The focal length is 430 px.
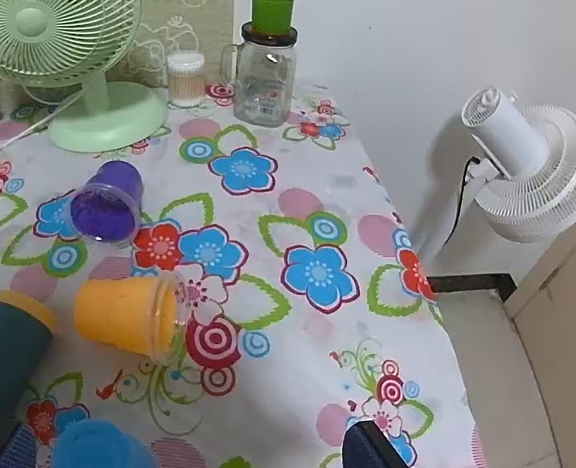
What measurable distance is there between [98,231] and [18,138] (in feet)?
0.864

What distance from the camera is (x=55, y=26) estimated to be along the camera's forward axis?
347mm

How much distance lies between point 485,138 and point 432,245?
1.291 feet

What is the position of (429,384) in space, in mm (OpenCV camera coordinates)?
(141, 134, 372)

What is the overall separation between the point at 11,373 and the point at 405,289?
0.387 m

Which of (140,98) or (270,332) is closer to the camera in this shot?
(270,332)

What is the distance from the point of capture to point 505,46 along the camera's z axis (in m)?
0.733

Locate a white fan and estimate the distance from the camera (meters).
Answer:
[530,169], 0.687 meters

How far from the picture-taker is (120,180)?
15.75 inches

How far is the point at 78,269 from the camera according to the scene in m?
0.391

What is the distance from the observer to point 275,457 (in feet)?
0.994

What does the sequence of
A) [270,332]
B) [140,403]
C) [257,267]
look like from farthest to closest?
[257,267]
[270,332]
[140,403]

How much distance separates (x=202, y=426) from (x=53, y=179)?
0.365m

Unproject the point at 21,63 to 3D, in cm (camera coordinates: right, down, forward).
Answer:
(-27.4, -20.4, 37.3)

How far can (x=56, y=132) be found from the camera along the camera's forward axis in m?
0.525

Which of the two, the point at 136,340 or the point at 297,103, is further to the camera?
the point at 297,103

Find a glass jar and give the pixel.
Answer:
(264,76)

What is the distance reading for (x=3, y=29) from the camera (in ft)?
1.084

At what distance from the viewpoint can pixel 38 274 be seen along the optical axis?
0.378m
